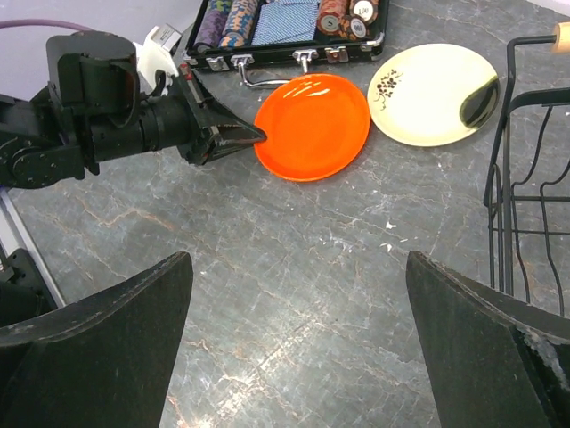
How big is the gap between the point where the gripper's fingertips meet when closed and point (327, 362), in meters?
0.27

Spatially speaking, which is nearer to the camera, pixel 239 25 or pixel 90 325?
pixel 90 325

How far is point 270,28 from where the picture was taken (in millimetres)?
566

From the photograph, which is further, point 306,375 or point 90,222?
point 90,222

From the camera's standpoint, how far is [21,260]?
552 mm

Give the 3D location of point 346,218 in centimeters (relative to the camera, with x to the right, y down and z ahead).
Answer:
(7.1, 0.6, 44.1)

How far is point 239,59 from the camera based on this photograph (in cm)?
55.1

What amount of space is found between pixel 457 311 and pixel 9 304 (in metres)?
0.52

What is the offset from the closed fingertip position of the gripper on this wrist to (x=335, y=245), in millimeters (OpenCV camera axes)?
(52, 18, 283)

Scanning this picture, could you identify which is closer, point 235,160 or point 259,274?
point 259,274

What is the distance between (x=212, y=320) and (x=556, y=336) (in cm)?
41.0

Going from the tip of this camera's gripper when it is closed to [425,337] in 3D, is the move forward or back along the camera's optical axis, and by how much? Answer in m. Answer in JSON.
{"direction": "back", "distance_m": 0.025}

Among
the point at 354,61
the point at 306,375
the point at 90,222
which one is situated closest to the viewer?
the point at 306,375

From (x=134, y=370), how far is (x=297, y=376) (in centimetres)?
32.0

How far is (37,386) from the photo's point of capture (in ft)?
0.21

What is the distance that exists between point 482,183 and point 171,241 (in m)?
0.38

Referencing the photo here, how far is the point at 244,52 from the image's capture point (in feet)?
1.79

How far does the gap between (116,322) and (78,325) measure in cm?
1.1

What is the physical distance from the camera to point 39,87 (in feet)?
2.13

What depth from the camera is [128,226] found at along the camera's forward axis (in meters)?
0.54

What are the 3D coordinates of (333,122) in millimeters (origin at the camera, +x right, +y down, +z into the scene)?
(63, -117, 493)

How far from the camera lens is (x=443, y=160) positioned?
1.420 ft

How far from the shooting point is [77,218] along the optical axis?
56.8cm

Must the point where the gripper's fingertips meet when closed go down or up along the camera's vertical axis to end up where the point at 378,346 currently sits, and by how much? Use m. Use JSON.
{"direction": "down", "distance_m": 0.114}

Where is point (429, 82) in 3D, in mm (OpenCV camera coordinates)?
(180, -164, 470)

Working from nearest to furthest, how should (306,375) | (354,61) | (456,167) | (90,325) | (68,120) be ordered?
(90,325), (68,120), (306,375), (456,167), (354,61)

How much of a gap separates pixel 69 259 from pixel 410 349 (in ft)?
1.50
